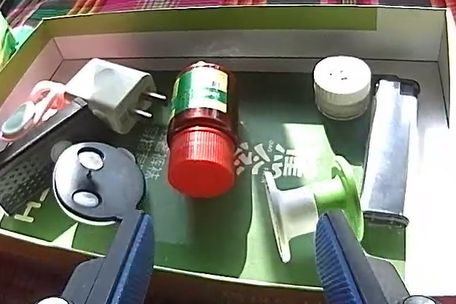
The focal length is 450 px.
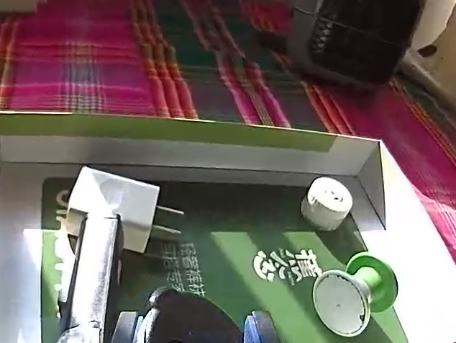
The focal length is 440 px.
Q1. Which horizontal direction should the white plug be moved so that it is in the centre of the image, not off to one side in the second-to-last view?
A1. right

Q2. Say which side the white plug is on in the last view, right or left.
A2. left

